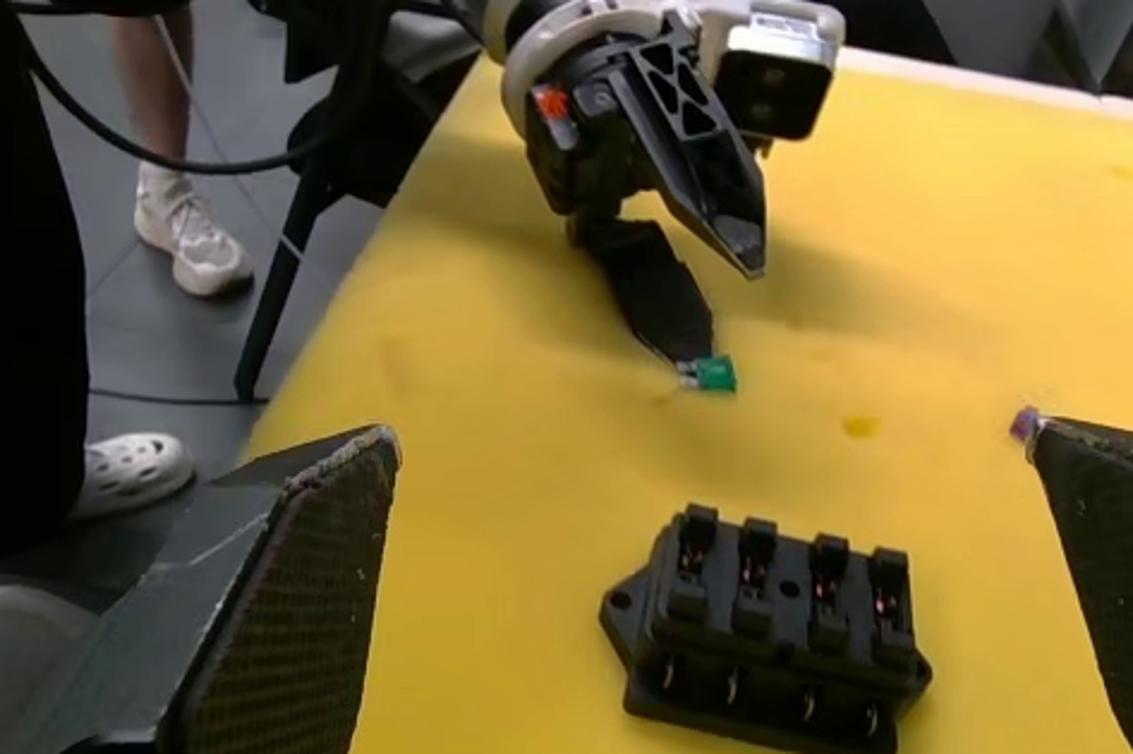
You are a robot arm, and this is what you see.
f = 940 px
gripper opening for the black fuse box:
4.8 centimeters
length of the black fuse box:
8.1 centimeters
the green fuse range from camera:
32.1 centimeters
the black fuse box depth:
21.1 centimeters
